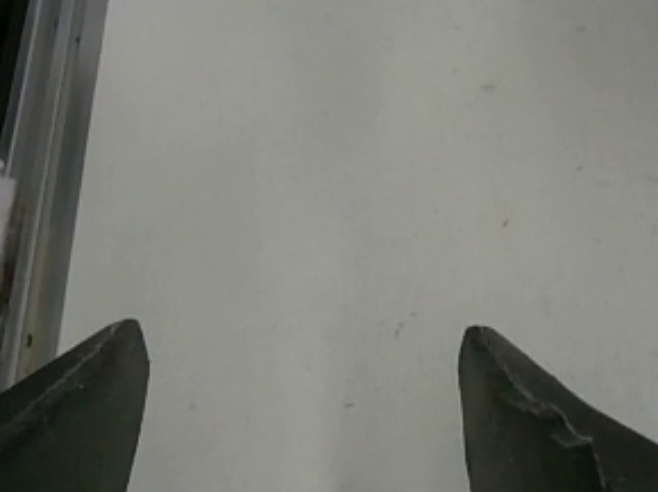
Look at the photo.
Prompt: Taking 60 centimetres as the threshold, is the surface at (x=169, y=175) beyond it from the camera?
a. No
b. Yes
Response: a

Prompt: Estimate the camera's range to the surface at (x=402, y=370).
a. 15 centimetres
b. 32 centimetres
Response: b

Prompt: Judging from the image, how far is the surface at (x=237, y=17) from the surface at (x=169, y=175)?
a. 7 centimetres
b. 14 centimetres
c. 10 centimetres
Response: c

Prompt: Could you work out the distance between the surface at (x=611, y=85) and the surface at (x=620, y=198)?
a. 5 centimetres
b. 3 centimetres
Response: a

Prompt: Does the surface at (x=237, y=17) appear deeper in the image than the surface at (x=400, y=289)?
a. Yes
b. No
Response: a

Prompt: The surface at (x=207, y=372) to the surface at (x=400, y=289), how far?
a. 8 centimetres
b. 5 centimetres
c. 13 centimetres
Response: a

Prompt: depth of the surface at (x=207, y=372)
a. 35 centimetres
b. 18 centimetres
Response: a

